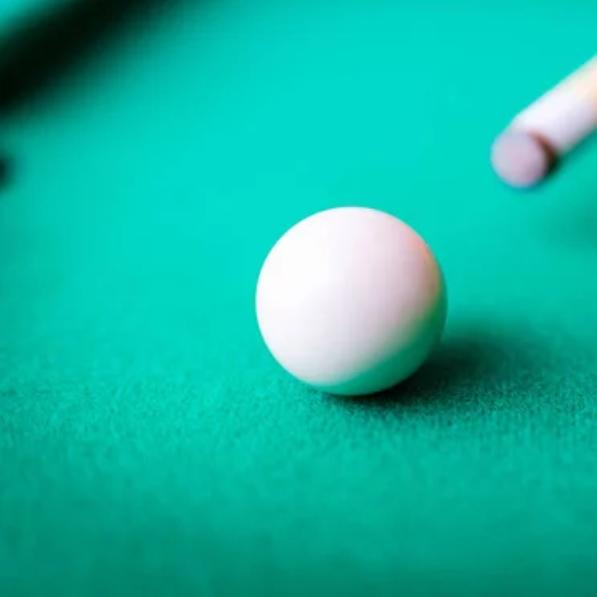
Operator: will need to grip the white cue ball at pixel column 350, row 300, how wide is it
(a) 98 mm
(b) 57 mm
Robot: (b)
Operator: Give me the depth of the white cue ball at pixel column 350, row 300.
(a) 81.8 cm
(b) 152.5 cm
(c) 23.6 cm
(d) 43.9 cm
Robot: (d)
